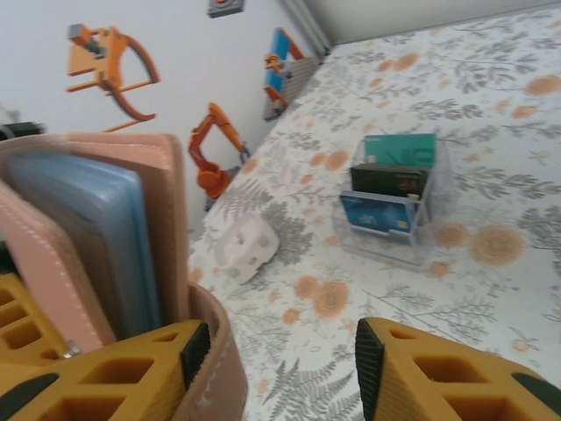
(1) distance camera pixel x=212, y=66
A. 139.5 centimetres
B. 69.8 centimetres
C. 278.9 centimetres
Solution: B
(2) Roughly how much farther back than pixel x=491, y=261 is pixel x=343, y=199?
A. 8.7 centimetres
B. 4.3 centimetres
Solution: A
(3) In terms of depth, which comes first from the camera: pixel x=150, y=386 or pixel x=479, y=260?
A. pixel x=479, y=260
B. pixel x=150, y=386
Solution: B
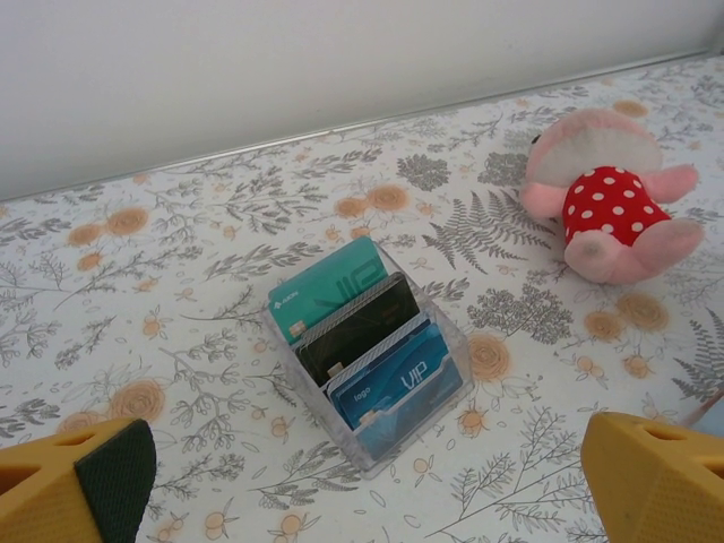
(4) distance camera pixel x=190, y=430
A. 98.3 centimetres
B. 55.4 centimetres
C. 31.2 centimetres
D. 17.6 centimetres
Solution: C
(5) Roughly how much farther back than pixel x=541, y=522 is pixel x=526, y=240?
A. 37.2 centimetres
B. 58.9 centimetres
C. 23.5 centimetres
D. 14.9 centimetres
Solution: D
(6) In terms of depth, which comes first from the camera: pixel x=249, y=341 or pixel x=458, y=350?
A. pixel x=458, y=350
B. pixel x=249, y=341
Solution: A
